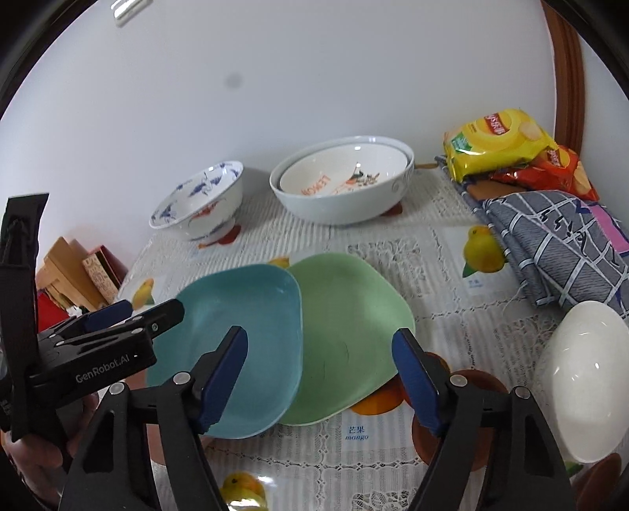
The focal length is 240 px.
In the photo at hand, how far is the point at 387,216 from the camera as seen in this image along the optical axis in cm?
30.0

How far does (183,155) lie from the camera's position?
38.4 cm

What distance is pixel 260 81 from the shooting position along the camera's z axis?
0.299m

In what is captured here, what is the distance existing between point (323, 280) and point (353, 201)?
8.6 centimetres

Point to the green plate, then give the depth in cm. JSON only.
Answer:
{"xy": [350, 334], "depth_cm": 20.4}

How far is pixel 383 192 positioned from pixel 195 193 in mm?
349

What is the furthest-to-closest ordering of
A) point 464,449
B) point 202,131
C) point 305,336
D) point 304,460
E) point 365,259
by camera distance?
point 202,131
point 365,259
point 305,336
point 304,460
point 464,449

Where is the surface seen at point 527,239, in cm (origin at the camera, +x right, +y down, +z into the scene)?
(19.5, -2.7, 16.4)

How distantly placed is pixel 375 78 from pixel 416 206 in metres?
0.225

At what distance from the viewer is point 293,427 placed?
6.29 inches

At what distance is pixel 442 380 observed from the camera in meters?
0.072

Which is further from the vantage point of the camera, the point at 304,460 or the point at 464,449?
the point at 304,460

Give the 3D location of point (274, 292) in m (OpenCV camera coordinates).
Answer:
(-0.038, 0.020, 0.199)

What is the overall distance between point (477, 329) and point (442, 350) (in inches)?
1.50

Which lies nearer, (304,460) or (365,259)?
(304,460)

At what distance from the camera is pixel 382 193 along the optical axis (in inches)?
9.39

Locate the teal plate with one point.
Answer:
(269,340)

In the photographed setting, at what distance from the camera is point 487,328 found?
16.9 cm

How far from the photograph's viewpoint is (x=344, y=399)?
0.163 metres
